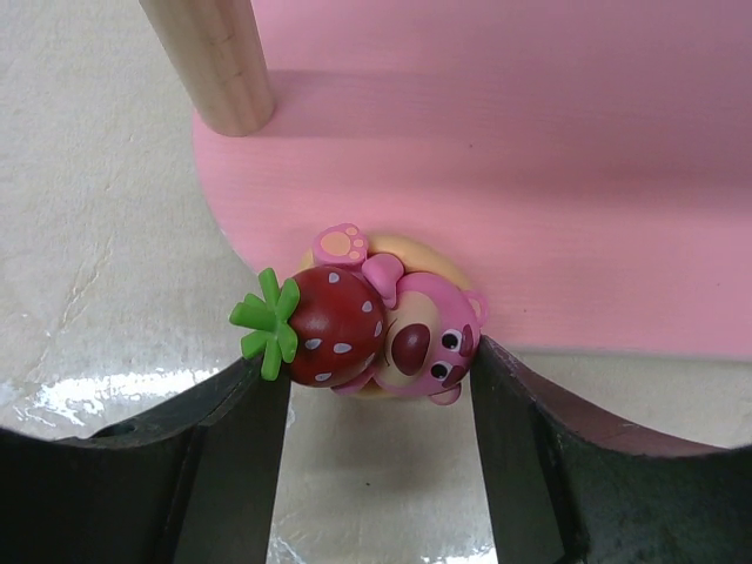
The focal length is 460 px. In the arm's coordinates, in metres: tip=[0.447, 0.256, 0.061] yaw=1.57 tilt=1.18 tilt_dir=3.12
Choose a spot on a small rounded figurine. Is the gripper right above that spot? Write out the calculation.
Small rounded figurine: pixel (380, 317)
Spot straight below the gripper: (381, 344)
Gap right in the image ~ -0.001 m
Gap up in the image ~ 0.003 m
Image right, in the arm's axes = (cos(yaw), sin(yaw)) = (cos(1.57), sin(1.57)) = (0.001, 1.000)
Image up, in the arm's axes = (-sin(yaw), cos(yaw)) = (-1.000, 0.001)
Move = gap right * image right + gap up * image up = -0.001 * (0.001, 1.000) + 0.003 * (-1.000, 0.001) = (-0.003, -0.001) m
Goal = tip + move = (0.447, 0.256) + (-0.003, -0.001) = (0.444, 0.255) m
Distance to move = sqrt((-0.003)**2 + (-0.001)**2) = 0.003 m
Lined up (within 0.02 m)? 0.003 < 0.02, so yes
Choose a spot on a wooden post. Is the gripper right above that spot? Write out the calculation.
Wooden post: pixel (209, 40)
Spot straight below the gripper: (381, 344)
Gap right in the image ~ -0.052 m
Gap up in the image ~ 0.082 m
Image right, in the arm's axes = (cos(yaw), sin(yaw)) = (cos(1.57), sin(1.57)) = (0.001, 1.000)
Image up, in the arm's axes = (-sin(yaw), cos(yaw)) = (-1.000, 0.001)
Move = gap right * image right + gap up * image up = -0.052 * (0.001, 1.000) + 0.082 * (-1.000, 0.001) = (-0.082, -0.052) m
Goal = tip + move = (0.447, 0.256) + (-0.082, -0.052) = (0.365, 0.204) m
Distance to move = sqrt((-0.082)**2 + (-0.052)**2) = 0.097 m
Lined up (within 0.02 m)? 0.097 >= 0.02, so no
